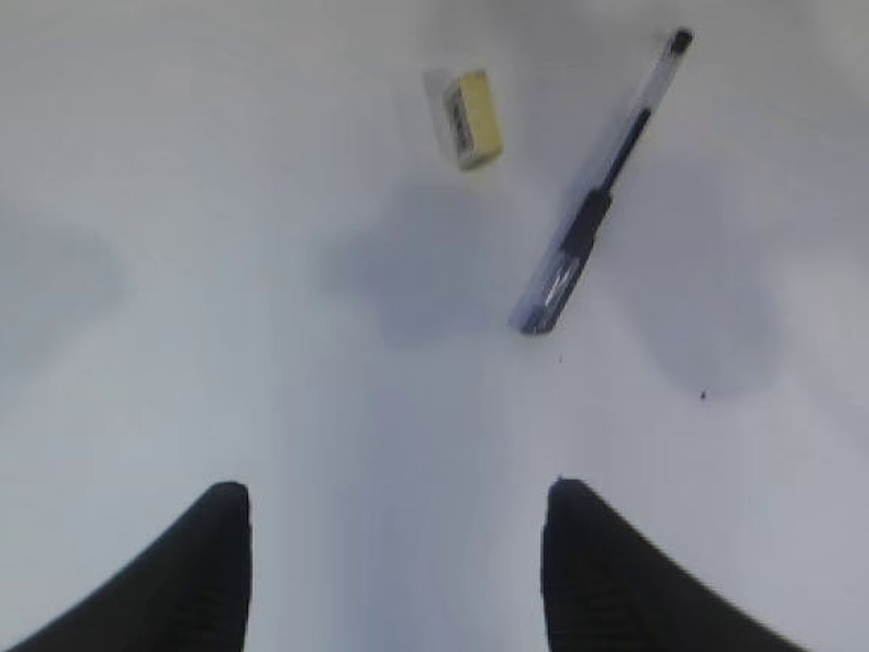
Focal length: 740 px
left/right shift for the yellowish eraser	1.2 in to the right
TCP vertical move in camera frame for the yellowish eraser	up
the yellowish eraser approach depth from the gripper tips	8.0 in
